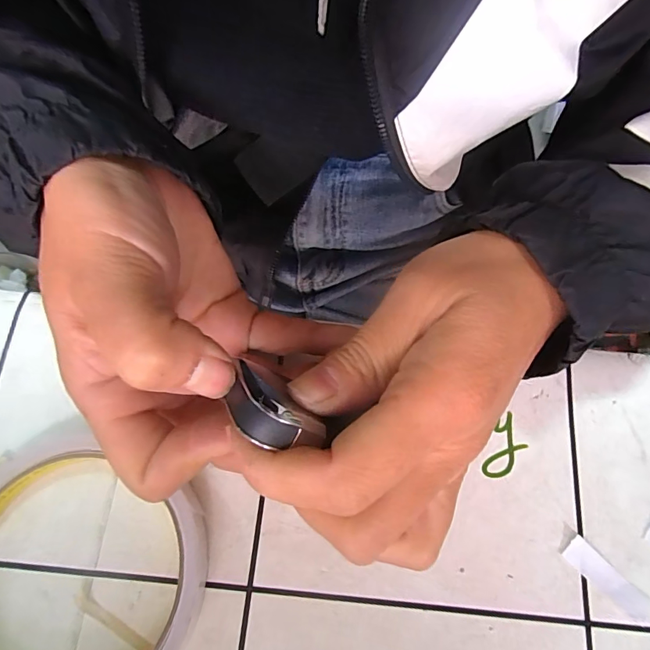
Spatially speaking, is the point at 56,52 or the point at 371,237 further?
the point at 371,237

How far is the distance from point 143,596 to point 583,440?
176 mm

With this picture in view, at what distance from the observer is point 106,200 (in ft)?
0.390

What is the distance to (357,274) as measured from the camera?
0.334 m

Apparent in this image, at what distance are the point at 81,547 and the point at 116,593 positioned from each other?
2.1 centimetres

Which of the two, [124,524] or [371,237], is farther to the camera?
[371,237]

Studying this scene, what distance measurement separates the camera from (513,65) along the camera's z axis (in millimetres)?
172

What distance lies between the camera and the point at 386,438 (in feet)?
0.334

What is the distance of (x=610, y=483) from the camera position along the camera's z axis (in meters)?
0.162

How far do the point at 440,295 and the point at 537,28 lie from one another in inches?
4.73

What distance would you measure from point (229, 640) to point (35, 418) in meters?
0.112

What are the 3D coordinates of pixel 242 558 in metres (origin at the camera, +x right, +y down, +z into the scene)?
(-0.030, 0.085, 0.153)

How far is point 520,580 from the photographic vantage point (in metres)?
0.150

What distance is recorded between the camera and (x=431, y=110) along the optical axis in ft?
0.616

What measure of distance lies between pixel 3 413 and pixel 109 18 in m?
0.153

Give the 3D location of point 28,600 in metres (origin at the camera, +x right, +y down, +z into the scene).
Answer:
(-0.103, 0.096, 0.147)

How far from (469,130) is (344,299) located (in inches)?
6.77

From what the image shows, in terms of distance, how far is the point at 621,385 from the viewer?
0.571 feet

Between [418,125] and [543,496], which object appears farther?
[418,125]

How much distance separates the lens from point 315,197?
28.9 cm

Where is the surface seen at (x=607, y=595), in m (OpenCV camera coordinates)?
(0.102, 0.097, 0.147)

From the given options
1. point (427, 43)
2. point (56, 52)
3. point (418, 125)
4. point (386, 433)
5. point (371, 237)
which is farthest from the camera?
point (371, 237)

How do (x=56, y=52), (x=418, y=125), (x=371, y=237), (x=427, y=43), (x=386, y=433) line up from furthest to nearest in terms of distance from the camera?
(x=371, y=237) > (x=418, y=125) > (x=427, y=43) > (x=56, y=52) > (x=386, y=433)
